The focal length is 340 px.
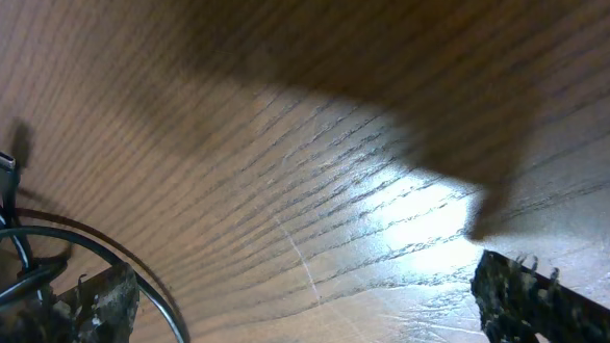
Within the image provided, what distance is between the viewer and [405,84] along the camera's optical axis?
9.3 centimetres

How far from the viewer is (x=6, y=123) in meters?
0.147

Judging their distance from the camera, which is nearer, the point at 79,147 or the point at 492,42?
the point at 492,42

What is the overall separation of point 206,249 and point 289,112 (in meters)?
0.074

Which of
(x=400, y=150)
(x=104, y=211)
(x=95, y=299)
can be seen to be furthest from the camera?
(x=104, y=211)

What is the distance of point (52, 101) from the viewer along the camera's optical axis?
13.4 cm

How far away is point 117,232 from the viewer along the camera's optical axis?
0.156 metres

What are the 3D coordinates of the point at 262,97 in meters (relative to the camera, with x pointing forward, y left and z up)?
(0.106, 0.013, 0.024)

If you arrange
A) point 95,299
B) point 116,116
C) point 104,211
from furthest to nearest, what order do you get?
point 104,211
point 116,116
point 95,299

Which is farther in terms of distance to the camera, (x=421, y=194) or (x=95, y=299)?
(x=421, y=194)

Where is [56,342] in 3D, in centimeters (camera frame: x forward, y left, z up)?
(6.4, 4.8, -3.3)

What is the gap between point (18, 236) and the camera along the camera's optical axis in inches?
6.96

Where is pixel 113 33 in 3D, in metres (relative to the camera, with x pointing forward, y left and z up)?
(0.112, 0.065, 0.047)

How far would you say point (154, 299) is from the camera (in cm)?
16.6

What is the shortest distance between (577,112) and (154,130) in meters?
0.130

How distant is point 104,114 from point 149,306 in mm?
104

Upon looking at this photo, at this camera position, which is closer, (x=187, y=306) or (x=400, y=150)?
(x=400, y=150)

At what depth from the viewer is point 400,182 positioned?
0.105 metres

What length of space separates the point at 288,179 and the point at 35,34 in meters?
0.109

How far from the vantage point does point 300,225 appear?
0.405 feet

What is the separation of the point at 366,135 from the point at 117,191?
4.38 inches

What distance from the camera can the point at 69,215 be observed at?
0.162 m
